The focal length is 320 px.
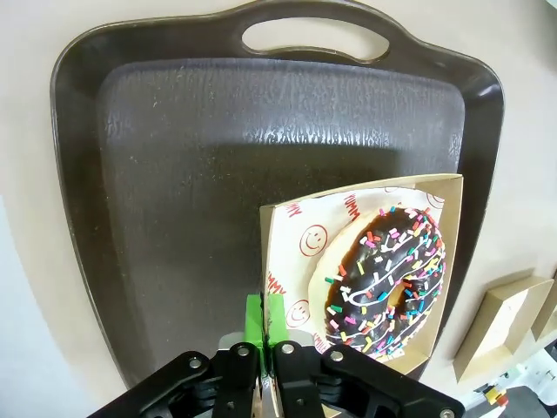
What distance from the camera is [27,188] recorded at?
0.164 meters

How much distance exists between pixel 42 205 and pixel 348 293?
0.646ft

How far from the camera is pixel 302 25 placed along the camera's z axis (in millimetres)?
164

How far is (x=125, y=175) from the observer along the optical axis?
175 mm

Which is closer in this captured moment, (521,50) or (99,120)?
(99,120)

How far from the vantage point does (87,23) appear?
137mm

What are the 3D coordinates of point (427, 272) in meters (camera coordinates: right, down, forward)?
(0.089, 0.032, 0.164)

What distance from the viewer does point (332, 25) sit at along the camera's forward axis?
0.167 metres

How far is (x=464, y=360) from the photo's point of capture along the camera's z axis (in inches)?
12.94

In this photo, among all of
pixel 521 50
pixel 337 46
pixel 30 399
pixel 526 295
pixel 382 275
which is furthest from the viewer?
pixel 526 295

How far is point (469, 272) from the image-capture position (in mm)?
282

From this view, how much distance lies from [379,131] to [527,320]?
39.6cm

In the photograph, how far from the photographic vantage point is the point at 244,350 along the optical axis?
0.098 meters

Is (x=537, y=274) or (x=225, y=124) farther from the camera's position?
(x=537, y=274)

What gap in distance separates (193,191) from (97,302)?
0.103 meters

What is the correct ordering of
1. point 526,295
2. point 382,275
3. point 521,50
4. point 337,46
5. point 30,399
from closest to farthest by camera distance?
1. point 382,275
2. point 337,46
3. point 521,50
4. point 30,399
5. point 526,295

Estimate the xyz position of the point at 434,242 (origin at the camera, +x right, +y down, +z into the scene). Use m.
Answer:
(0.091, 0.015, 0.161)

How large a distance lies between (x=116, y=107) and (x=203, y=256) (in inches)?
4.35

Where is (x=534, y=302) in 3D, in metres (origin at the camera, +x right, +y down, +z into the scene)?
(0.373, 0.124, 0.326)

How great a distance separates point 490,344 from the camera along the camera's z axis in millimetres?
357

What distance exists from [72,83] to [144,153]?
0.060 meters

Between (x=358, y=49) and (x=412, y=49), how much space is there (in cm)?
3.5

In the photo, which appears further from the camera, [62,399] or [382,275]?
[62,399]
